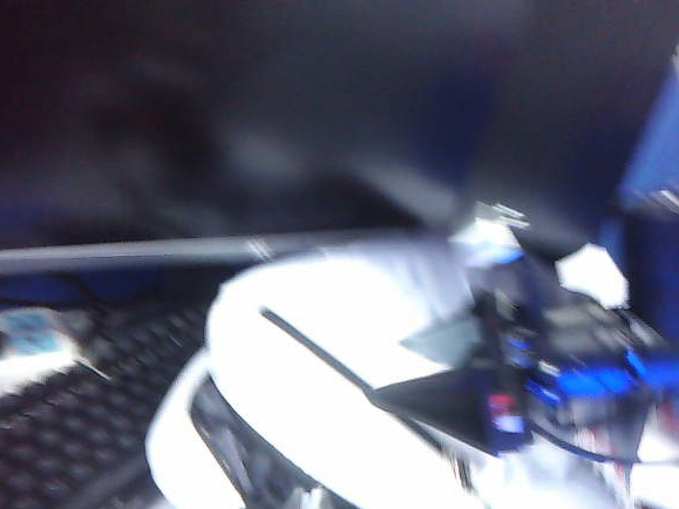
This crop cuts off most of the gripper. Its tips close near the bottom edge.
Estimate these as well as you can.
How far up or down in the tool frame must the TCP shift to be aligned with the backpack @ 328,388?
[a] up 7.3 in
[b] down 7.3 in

[b]

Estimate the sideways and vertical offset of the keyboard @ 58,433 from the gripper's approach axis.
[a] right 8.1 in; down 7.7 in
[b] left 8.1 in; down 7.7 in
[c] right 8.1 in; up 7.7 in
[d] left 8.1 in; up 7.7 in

[b]

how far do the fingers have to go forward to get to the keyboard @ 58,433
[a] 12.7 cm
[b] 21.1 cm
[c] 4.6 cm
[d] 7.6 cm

[b]

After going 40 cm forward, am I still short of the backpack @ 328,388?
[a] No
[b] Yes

[a]

